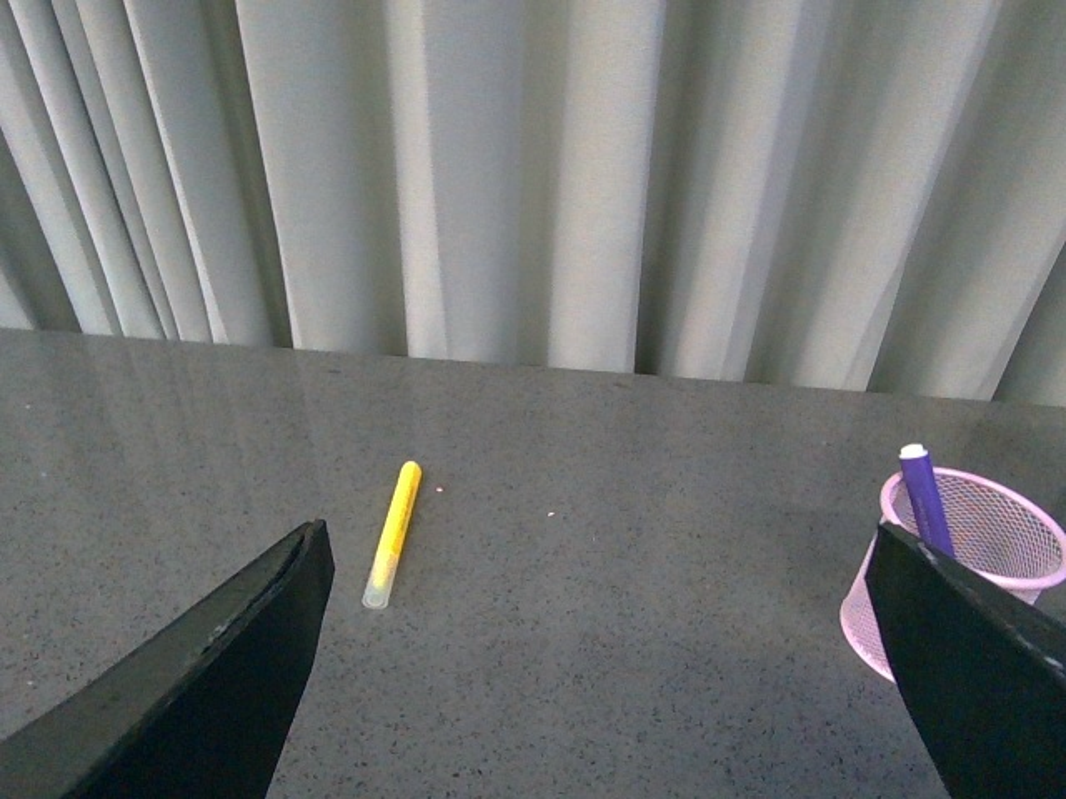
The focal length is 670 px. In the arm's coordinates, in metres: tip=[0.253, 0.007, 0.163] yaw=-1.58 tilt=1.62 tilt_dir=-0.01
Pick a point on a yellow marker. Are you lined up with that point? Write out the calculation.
Yellow marker: pixel (383, 573)
Spot straight below the gripper: below the picture
Error right in the picture ≈ -0.096 m
Error up in the picture ≈ 0.245 m
Picture right, in the arm's axes = (cos(yaw), sin(yaw)) = (cos(-1.58), sin(-1.58)) = (-0.009, -1.000)
Picture up, in the arm's axes = (-sin(yaw), cos(yaw)) = (1.000, -0.009)
Move = error right × picture right + error up × picture up = -0.096 × (-0.009, -1.000) + 0.245 × (1.000, -0.009) = (0.246, 0.094) m
Target = tip + move = (0.253, 0.007) + (0.246, 0.094) = (0.499, 0.101) m
Distance to move = √(0.246² + 0.094²) = 0.263 m
Lined up (within 0.02 m)? 0.263 ≥ 0.02, so no
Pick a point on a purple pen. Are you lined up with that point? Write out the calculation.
Purple pen: pixel (916, 465)
Spot straight below the gripper: below the picture
Error right in the picture ≈ 0.207 m
Error up in the picture ≈ 0.230 m
Picture right, in the arm's axes = (cos(yaw), sin(yaw)) = (cos(-1.58), sin(-1.58)) = (-0.009, -1.000)
Picture up, in the arm's axes = (-sin(yaw), cos(yaw)) = (1.000, -0.009)
Move = error right × picture right + error up × picture up = 0.207 × (-0.009, -1.000) + 0.230 × (1.000, -0.009) = (0.228, -0.209) m
Target = tip + move = (0.253, 0.007) + (0.228, -0.209) = (0.481, -0.202) m
Distance to move = √(0.228² + (-0.209)²) = 0.309 m
Lined up (within 0.02 m)? 0.309 ≥ 0.02, so no
